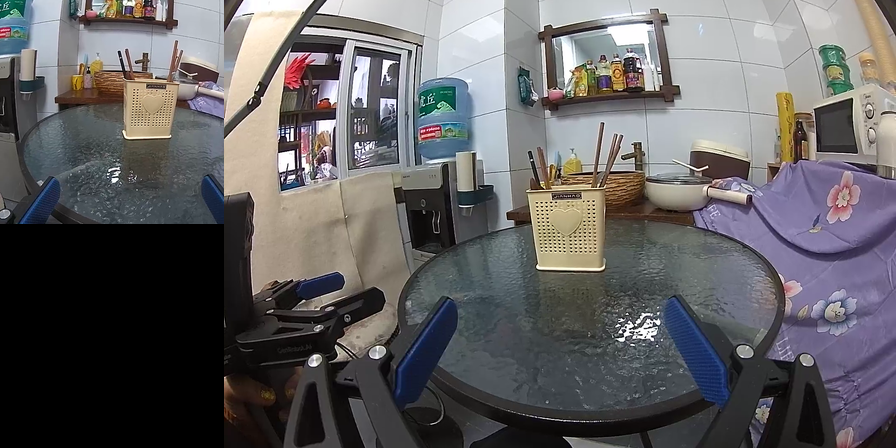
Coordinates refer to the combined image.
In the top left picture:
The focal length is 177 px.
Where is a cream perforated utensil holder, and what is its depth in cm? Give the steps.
Pixel: (149, 109)
Opposite edges: (149, 138), (151, 79)
Apparent size = sqrt((151 - 149)**2 + (138 - 79)**2) = 59 px
Actual size ~ 15.9 cm
Depth = focal length * actual size / apparent size = 177 * 15.9 / 59 = 47.7 cm
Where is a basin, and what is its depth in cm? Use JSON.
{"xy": [111, 82], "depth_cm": 99.2}
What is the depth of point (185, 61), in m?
1.170
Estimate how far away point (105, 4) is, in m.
1.123
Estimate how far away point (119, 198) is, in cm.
25.9
